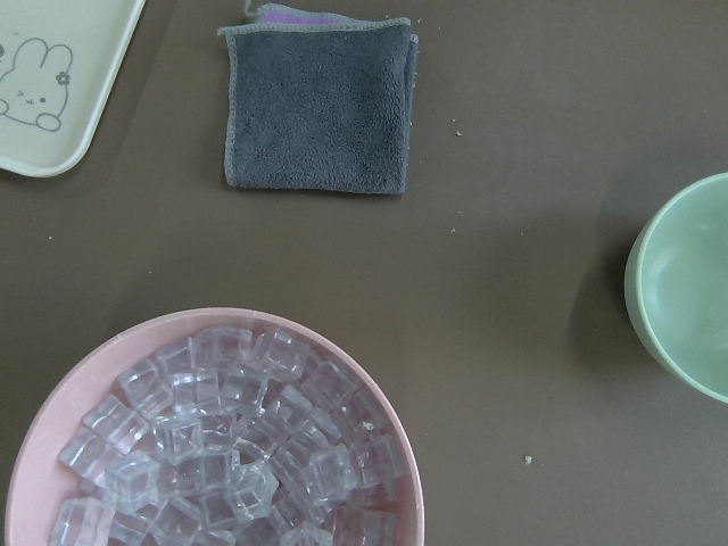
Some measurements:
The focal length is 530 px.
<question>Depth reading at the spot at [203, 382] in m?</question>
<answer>It's about 0.287m away.</answer>
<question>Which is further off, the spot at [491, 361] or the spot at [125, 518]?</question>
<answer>It would be the spot at [491, 361].</answer>
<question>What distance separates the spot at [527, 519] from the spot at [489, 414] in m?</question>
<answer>About 0.070m apart.</answer>
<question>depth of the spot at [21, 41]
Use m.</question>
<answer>Approximately 0.380m.</answer>
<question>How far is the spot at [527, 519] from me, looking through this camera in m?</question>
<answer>Looks like 0.338m.</answer>
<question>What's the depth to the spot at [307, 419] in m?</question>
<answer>It's 0.288m away.</answer>
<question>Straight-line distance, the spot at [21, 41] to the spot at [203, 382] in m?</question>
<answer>That's roughly 0.294m.</answer>
